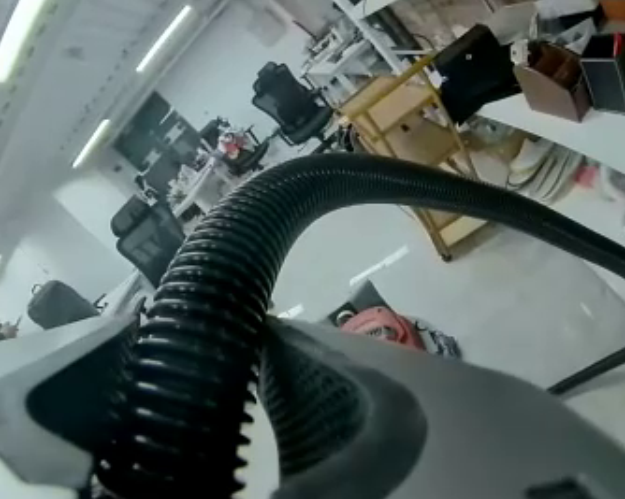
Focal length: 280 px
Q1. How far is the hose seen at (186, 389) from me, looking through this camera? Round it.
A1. Roughly 8 centimeters.

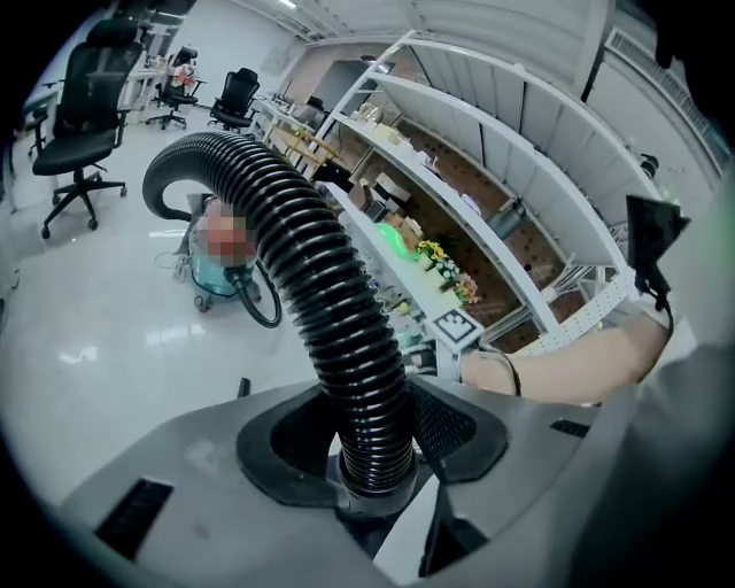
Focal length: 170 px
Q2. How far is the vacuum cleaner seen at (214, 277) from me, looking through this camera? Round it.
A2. Roughly 60 centimeters.

